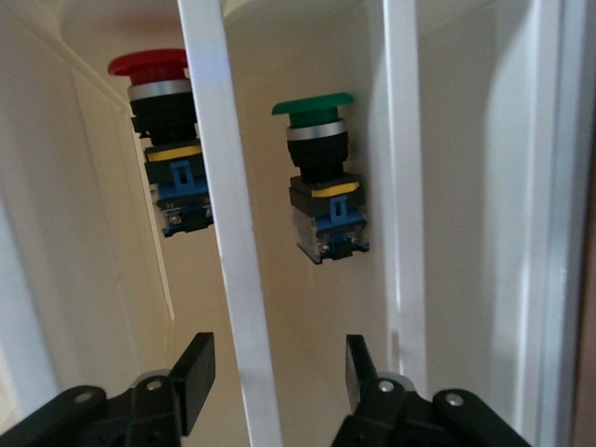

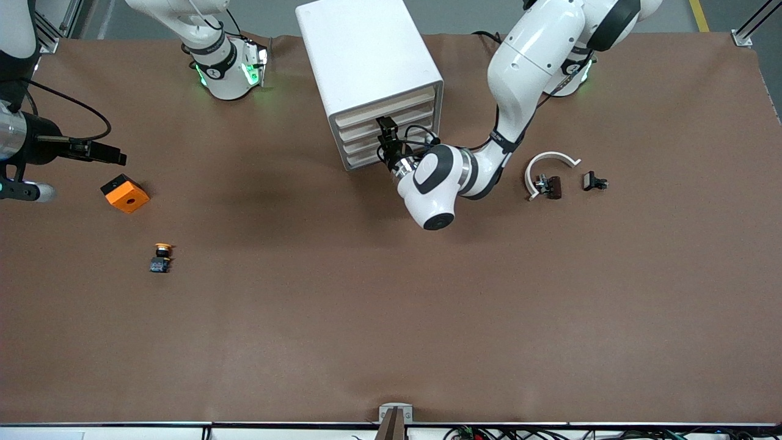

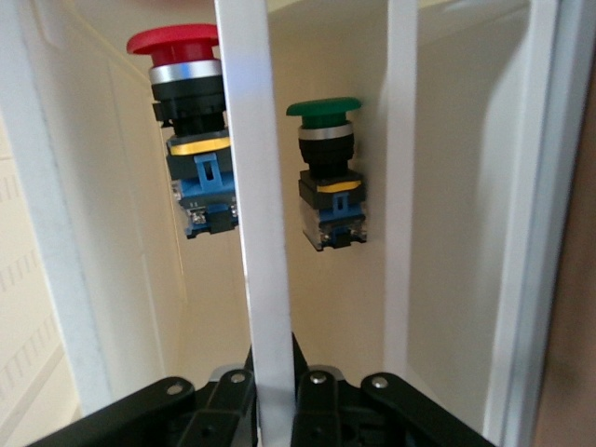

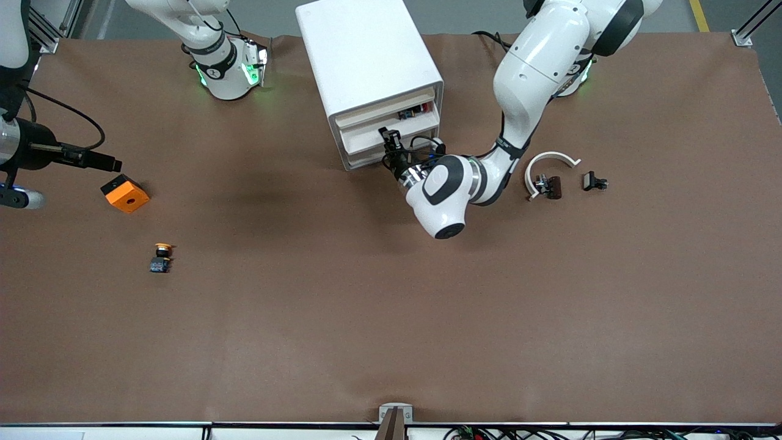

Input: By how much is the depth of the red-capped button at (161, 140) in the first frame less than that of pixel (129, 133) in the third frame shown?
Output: 8.3 centimetres
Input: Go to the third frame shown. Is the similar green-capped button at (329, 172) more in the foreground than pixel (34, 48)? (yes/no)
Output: no
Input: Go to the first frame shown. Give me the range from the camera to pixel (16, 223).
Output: about 10.2 centimetres
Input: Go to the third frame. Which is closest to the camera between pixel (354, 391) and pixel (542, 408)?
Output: pixel (354, 391)
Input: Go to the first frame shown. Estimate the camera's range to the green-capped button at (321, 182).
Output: about 16.7 centimetres
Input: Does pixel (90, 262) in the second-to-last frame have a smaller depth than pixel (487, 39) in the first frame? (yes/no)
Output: yes
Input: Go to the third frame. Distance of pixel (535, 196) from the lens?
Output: about 17.3 centimetres
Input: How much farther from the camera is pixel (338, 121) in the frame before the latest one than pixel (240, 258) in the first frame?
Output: 6.7 centimetres
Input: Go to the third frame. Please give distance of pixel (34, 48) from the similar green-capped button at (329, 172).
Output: about 12.7 centimetres
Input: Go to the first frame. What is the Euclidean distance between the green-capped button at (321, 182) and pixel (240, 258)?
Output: about 6.7 centimetres
